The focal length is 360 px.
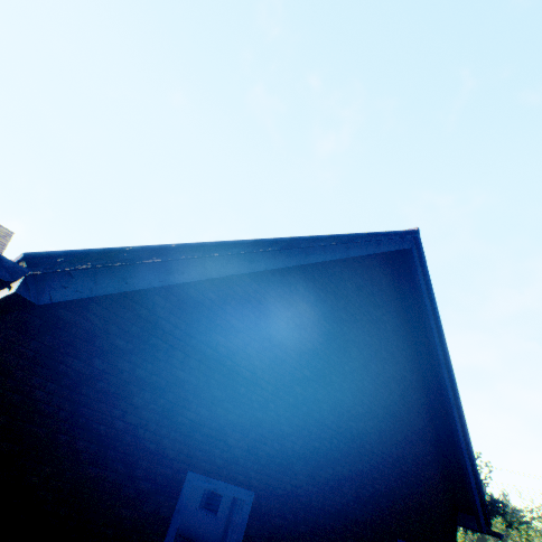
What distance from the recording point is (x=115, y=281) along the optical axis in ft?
8.67

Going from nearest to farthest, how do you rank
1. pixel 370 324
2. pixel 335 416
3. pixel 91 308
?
1. pixel 91 308
2. pixel 335 416
3. pixel 370 324

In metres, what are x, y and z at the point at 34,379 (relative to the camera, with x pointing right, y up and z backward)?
(-1.81, -0.83, -2.55)

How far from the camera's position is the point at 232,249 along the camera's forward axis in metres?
3.51

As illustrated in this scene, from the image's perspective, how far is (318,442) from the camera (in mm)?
5036

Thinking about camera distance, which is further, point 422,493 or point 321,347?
point 422,493

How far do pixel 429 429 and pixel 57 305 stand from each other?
803 cm

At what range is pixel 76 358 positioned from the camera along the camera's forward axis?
2.80m

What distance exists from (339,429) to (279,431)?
1.43 meters

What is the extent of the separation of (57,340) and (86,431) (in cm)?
79

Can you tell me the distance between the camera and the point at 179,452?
3373mm

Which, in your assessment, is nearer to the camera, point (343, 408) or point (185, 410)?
point (185, 410)

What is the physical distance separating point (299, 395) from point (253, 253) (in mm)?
2235

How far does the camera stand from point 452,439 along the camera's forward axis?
8.11 metres

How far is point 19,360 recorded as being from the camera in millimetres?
2497

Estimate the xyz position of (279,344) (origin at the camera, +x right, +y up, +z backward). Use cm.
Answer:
(10, -99, -473)

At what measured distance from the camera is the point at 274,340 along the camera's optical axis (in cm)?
467

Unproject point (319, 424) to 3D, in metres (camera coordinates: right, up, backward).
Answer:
(0.69, -2.23, -5.12)

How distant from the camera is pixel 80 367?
9.22ft

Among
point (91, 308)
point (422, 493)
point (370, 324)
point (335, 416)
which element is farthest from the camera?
point (422, 493)

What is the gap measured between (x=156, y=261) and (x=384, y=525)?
614 centimetres

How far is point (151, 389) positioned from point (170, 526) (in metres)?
1.30

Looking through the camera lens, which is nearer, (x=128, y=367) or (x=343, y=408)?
(x=128, y=367)
